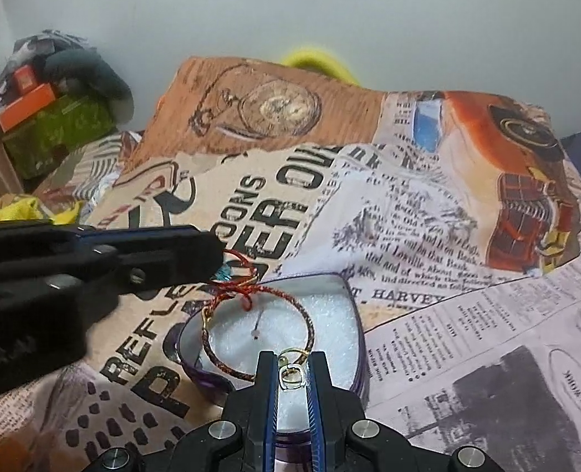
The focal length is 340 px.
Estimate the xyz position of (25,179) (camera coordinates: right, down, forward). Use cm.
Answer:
(-137.6, -34.8, 138.8)

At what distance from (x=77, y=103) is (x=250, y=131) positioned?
1349mm

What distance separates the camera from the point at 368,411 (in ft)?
0.51

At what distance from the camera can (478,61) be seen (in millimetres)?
1039

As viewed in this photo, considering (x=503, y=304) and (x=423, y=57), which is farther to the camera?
(x=423, y=57)

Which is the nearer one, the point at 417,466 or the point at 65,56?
the point at 417,466

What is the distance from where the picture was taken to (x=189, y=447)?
0.212 feet

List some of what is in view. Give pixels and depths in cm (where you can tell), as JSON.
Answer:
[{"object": "purple heart-shaped box", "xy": [357, 361], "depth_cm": 14.6}, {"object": "small pin", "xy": [257, 329], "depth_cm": 18.0}, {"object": "red braided cord bracelet", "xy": [241, 356]}, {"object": "printed cover", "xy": [351, 178], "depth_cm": 29.7}]

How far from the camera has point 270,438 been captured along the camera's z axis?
0.07 metres

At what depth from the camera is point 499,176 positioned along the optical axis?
0.40 metres

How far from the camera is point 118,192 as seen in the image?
1.656ft

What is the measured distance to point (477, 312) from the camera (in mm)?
190

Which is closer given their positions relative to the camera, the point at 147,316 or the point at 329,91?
the point at 147,316

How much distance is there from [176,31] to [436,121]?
48.92 inches

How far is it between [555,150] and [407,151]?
277 millimetres

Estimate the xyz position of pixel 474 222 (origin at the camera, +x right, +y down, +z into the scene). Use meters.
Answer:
(0.152, -0.015, 0.256)

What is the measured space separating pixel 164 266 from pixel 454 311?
17.4 centimetres

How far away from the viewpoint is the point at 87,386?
6.72 inches
